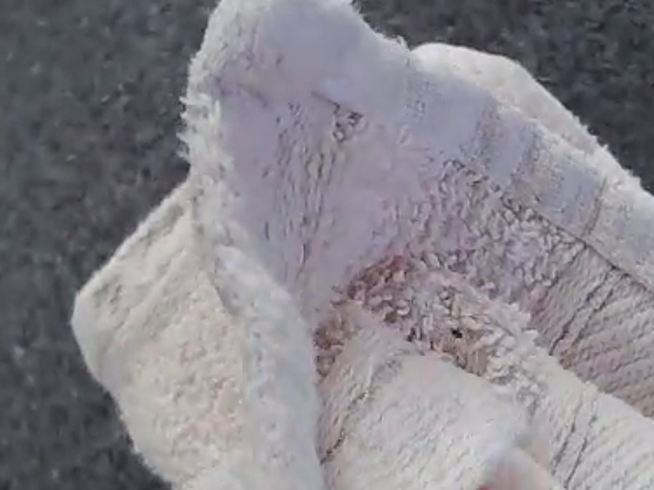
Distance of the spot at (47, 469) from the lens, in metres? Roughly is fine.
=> 0.21 metres
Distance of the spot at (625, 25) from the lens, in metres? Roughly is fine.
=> 0.18 metres
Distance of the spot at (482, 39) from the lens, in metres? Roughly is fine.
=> 0.20 metres
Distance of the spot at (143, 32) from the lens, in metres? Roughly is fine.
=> 0.24 metres
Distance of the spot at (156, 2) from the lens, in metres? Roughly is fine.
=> 0.24 metres
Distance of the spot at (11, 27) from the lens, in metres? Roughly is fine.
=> 0.27 metres
